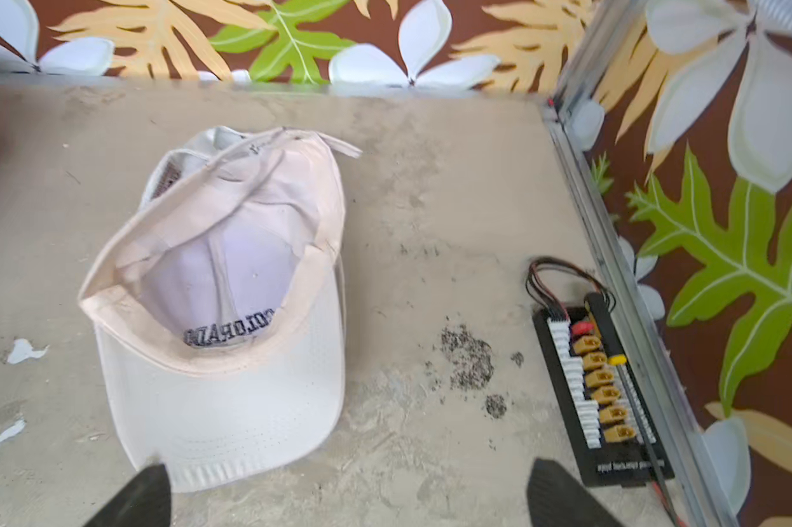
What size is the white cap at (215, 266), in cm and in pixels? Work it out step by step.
Actual span ≈ 30.9 cm
Edge pixels: (202, 488), (224, 128)
Apparent span = √((224 - 202)² + (488 - 128)²) = 361 px
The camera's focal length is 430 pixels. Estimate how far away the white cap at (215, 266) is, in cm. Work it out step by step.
Distance = focal length · actual span / apparent span = 430 · 30.9 / 361 = 36.8 cm
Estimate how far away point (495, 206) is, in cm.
48.1
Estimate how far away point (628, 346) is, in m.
0.431
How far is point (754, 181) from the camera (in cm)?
36.2
